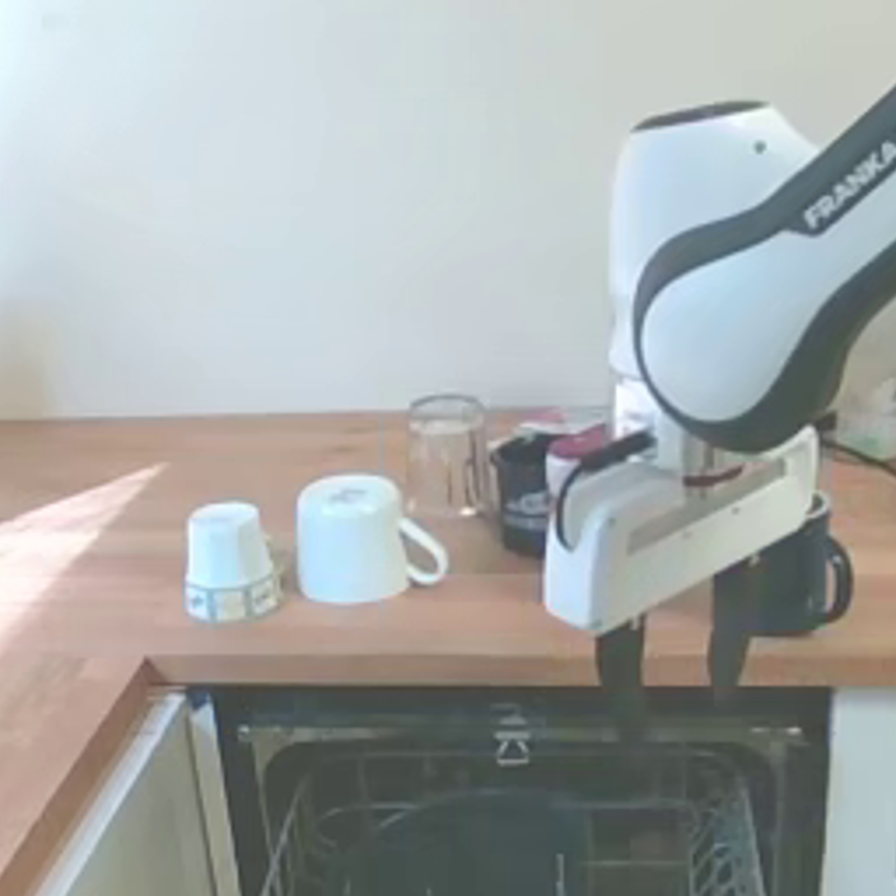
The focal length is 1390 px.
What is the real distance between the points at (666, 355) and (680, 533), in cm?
17.9
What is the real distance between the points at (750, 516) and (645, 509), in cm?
9.8
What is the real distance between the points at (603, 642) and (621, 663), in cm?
1.5
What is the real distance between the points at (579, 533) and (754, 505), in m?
0.14
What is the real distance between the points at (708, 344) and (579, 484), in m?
0.14
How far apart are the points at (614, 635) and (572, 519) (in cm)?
8.9
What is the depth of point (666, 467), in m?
0.73
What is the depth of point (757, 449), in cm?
60.9
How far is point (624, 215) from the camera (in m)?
0.70
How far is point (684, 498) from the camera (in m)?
0.75
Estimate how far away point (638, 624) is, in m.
0.77
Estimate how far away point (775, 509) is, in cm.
81.0
